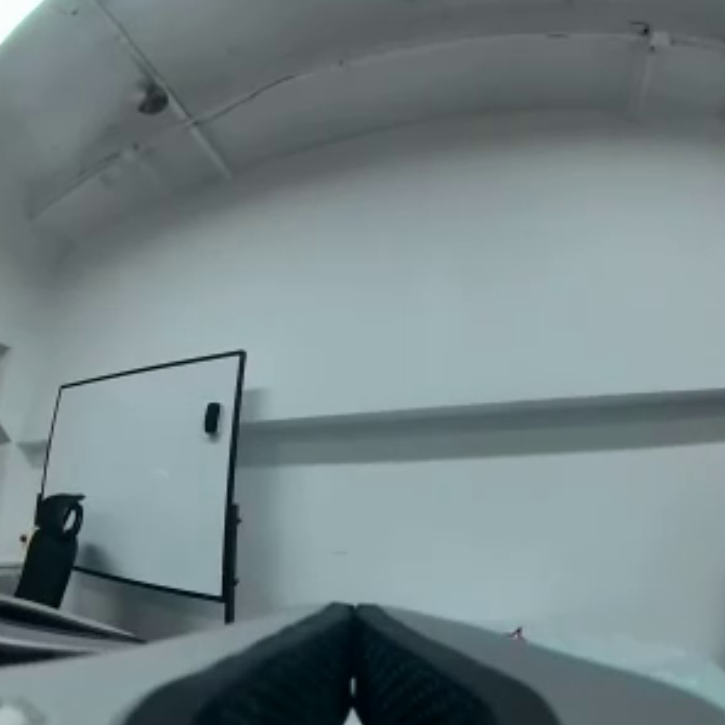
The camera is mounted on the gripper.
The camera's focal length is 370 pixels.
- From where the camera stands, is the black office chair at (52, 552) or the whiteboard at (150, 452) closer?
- the black office chair
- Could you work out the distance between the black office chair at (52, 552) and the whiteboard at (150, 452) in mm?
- approx. 527 millimeters
